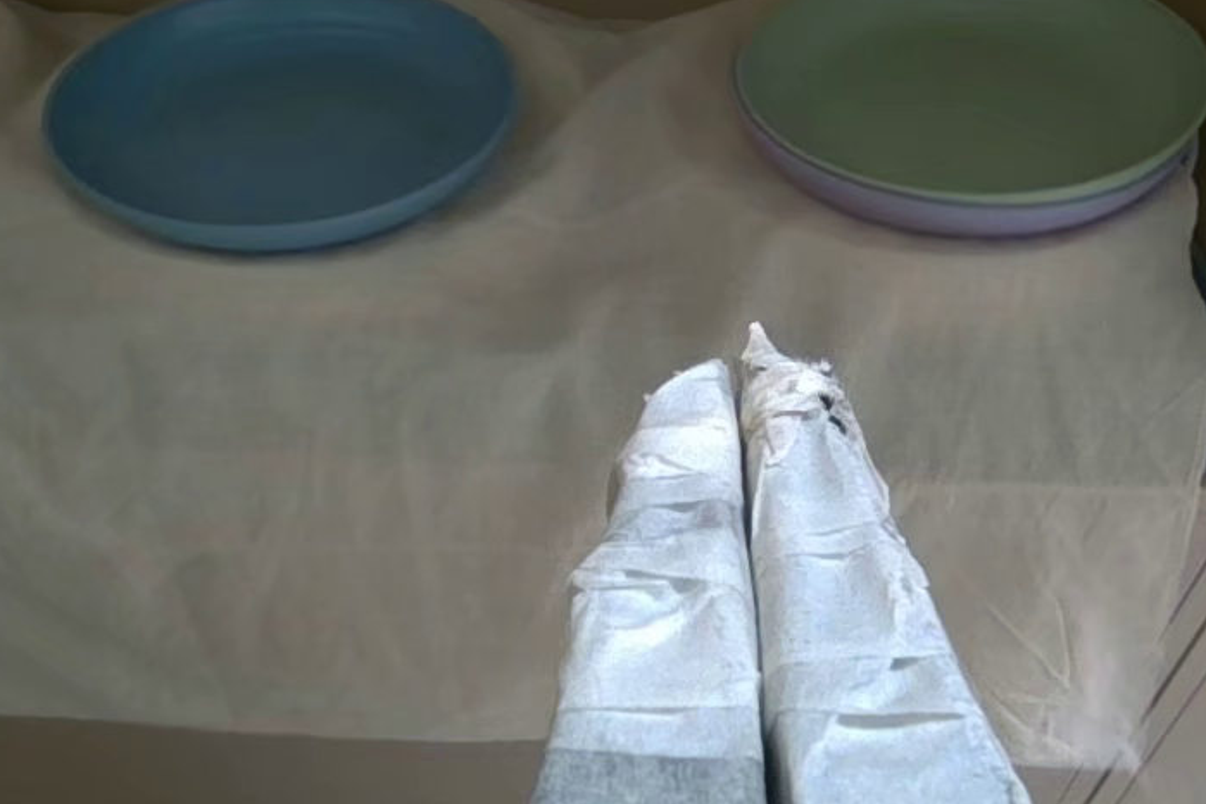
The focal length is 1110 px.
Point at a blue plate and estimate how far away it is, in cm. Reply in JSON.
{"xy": [292, 106], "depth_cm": 50.5}
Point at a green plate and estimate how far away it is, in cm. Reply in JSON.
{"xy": [975, 80], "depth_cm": 50.4}
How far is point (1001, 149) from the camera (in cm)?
46.2
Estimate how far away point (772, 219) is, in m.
0.437
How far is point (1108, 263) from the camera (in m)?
0.427
